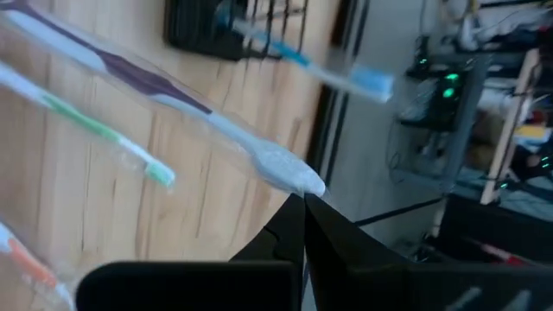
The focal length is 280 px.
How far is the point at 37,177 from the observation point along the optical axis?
0.214 meters

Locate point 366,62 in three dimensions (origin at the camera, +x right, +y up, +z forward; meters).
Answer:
(0.678, 0.711, 2.112)

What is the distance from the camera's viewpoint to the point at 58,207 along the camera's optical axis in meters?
0.228

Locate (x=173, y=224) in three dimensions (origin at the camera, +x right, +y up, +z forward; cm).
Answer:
(-11.3, -7.3, 30.7)

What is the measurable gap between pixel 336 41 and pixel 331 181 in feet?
5.887

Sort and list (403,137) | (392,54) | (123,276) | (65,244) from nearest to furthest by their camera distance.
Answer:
(123,276) < (65,244) < (392,54) < (403,137)

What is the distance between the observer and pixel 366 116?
2301 mm

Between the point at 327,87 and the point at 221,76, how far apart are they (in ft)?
0.599

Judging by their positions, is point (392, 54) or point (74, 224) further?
point (392, 54)

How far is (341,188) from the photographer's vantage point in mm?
2273

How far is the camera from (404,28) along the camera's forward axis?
239.7cm

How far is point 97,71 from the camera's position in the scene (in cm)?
22.5

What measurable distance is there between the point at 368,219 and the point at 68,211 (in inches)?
110.83

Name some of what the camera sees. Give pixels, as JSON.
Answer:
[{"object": "wrapped purple toothbrush", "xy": [152, 95]}]

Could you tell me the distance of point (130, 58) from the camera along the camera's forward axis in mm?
239

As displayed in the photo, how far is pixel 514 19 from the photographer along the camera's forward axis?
285.1 cm

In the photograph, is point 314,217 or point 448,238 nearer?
point 314,217

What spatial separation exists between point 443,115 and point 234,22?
109.57 inches
